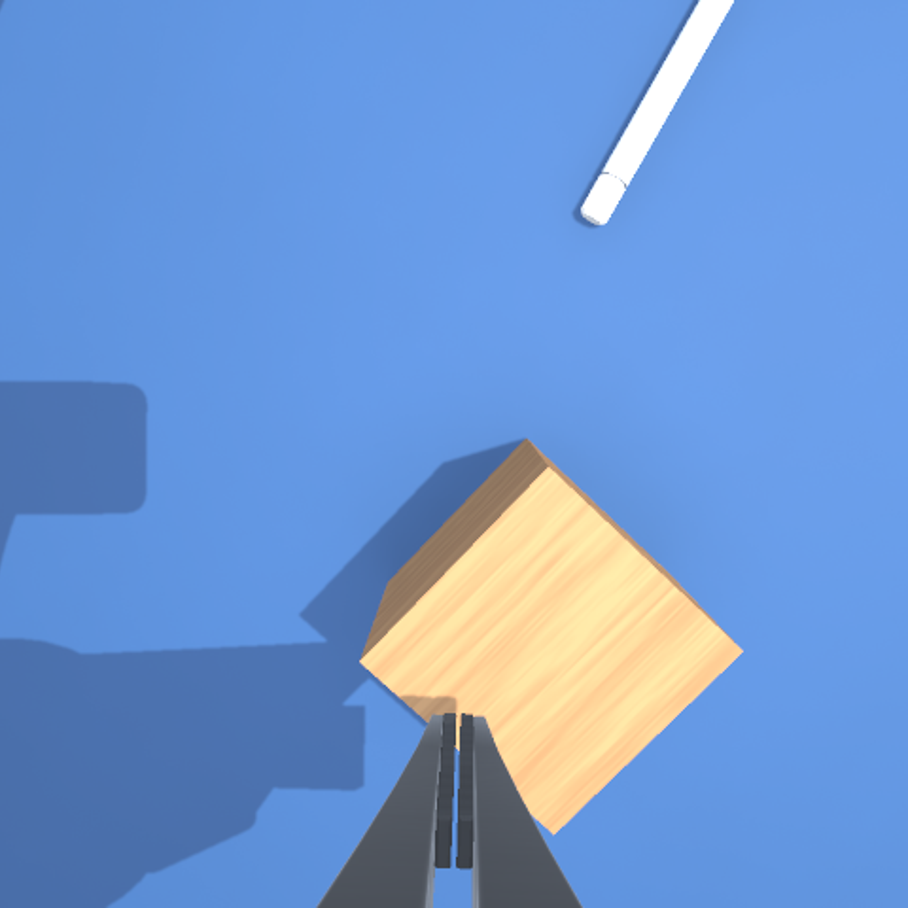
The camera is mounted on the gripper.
[request] From the wrist camera view, is the pen seen at 655,108 on the gripper's left side?
[reply] No
[request] How far left or right, up or down, and forward or back must the fingertips move to reach the cube seen at 545,634 (centimetres)?
[reply] 1.8 centimetres right, 1.6 centimetres up and 1.2 centimetres forward in the hand's frame.
[request] In the wrist image, what vertical offset does the pen seen at 655,108 have from the end effector's pointing axis (centimetres)?
[reply] I'd say 13.5 centimetres up.
[request] How far away is the surface at 422,683 from the hand's fingertips (centimetres)?
[reply] Around 1.5 centimetres to the surface at 422,683.
[request] How far must I translate sideways so my jaws align with the surface at 398,286 (centimetres)?
[reply] About 1.7 centimetres left, I think.
[request] What would it take, sideways and vertically, for the arm to point at the surface at 48,226 (centimetres)?
[reply] Approximately 11.0 centimetres left and 10.8 centimetres up.
